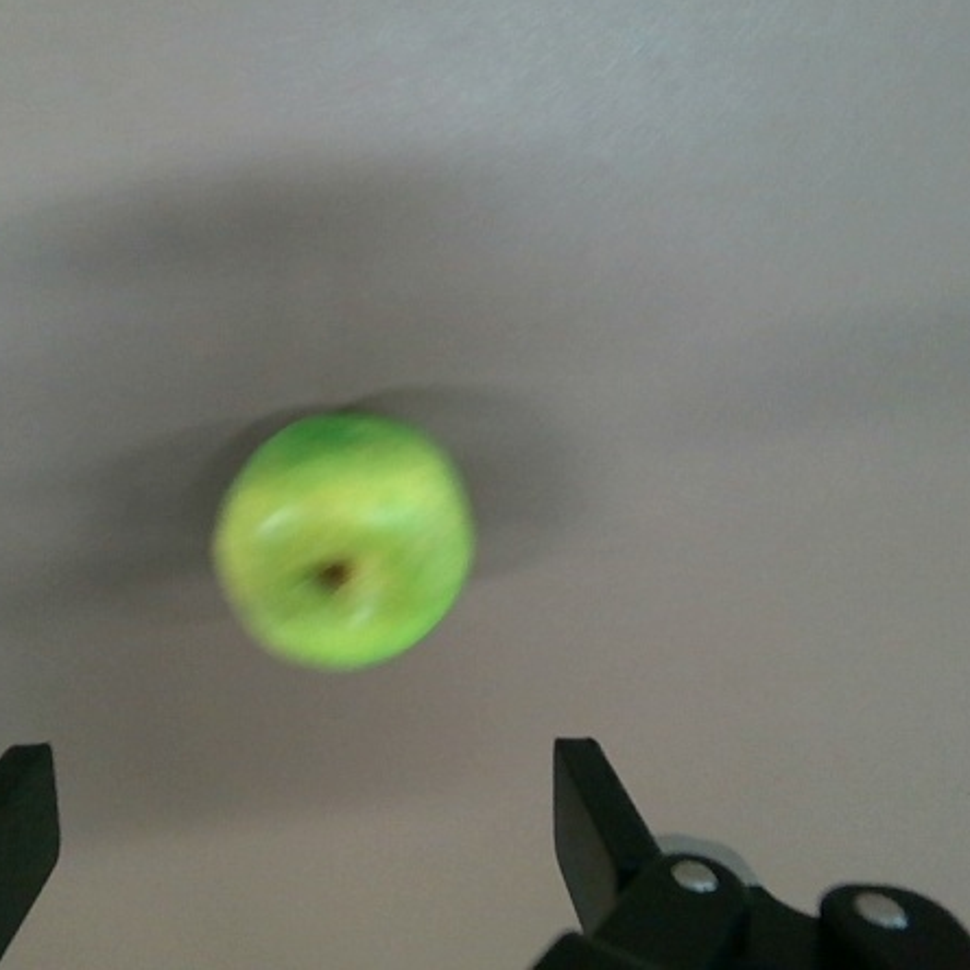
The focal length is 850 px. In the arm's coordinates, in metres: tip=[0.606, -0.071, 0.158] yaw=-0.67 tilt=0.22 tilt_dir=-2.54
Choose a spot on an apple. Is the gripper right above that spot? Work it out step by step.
Apple: pixel (344, 527)
Spot straight below the gripper: (344, 537)
Gap right in the picture ≈ 0.000 m
Gap up in the picture ≈ 0.002 m
Picture right, in the arm's axes = (cos(yaw), sin(yaw)) = (cos(-0.67), sin(-0.67)) = (0.784, -0.621)
Picture up, in the arm's axes = (-sin(yaw), cos(yaw)) = (0.621, 0.784)
Move = gap right × picture right + gap up × picture up = 0.000 × (0.784, -0.621) + 0.002 × (0.621, 0.784) = (0.001, 0.002) m
New position = tip + move = (0.606, -0.071) + (0.001, 0.002) = (0.607, -0.069) m
Length of the move = √(0.001² + 0.002²) = 0.002 m
Lined up (within 0.02 m)? 0.002 < 0.02, so yes
